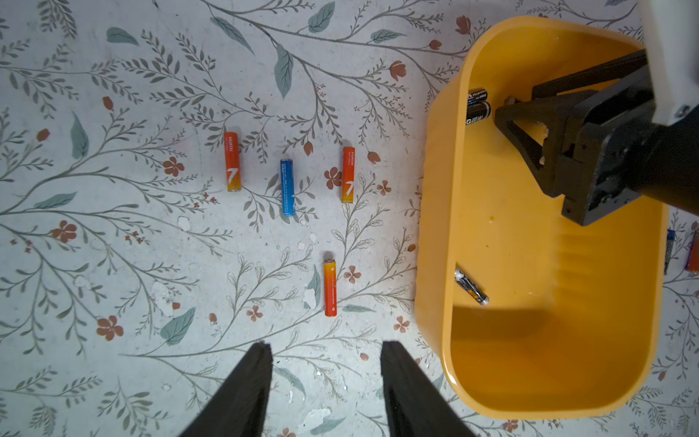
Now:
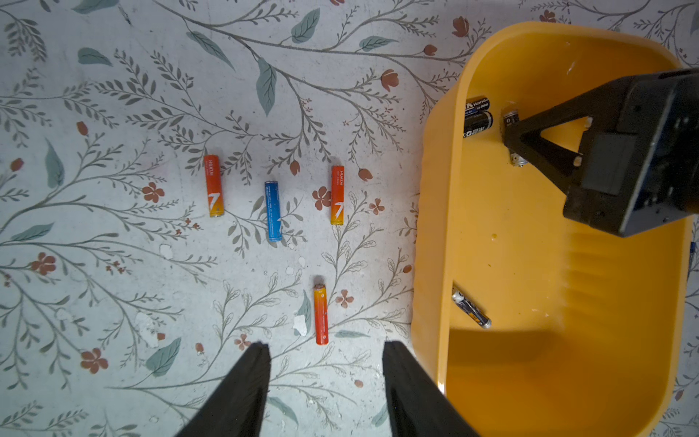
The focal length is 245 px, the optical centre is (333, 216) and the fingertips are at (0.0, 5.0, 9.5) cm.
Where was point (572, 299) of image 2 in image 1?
[563, 280]
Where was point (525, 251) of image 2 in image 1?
[520, 234]
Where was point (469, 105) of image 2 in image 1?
[469, 95]
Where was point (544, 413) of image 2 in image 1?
[539, 383]
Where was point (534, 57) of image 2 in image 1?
[530, 50]
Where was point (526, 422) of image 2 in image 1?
[524, 389]
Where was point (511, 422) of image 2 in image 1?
[510, 389]
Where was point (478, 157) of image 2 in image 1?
[476, 143]
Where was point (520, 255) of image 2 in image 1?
[515, 237]
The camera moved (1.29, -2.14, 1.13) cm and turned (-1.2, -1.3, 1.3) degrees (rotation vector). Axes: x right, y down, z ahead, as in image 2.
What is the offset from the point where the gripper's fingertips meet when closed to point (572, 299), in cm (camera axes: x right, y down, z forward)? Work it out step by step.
Same point in image 1: (563, 280)
Lens distortion: small
With the camera's turn undone = (563, 280) rotated by (1.2, 1.3, -1.3) degrees = (574, 271)
Shift in y = 271 - 299 = -28 px
Pixels from centre = 271 - 216 = 55 px
Depth = (focal length * move down - pixels from centre * move ahead) / shift = (245 * (-2.14) - 55 * 1.13) / (-28) = (-524.3 - 62.15) / (-28) = -586.45 / (-28) = 20.9 cm
Right of the camera ≈ 20.4 cm
Down from the camera ≈ 6.7 cm
Offset = (right, down, depth) - fingertips = (20.4, 6.7, 20.9) - (0.0, 5.0, 9.5) = (20.4, 1.7, 11.4) cm
Would the fingertips close on that exact spot? no
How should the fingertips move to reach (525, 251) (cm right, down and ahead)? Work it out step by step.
Same point in image 1: (520, 234)
Lens distortion: small
With the camera's turn undone = (520, 234) rotated by (1.2, 1.3, -1.3) degrees = (529, 225)
Shift in y = 225 - 251 = -26 px
Pixels from centre = 225 - 216 = 9 px
Depth = (focal length * move down - pixels from centre * move ahead) / shift = (245 * (-2.14) - 9 * 1.13) / (-26) = (-524.3 - 10.17) / (-26) = -534.47 / (-26) = 20.6 cm
Right of the camera = (x - centre x) * depth / focal length = (525 - 333) * 20.6 / 245 = 16.1 cm
Down from the camera = (y - centre y) * depth / focal length = (251 - 216) * 20.6 / 245 = 2.9 cm
Offset = (right, down, depth) - fingertips = (16.1, 2.9, 20.6) - (0.0, 5.0, 9.5) = (16.1, -2.1, 11.1) cm
Would the fingertips close on that exact spot? no
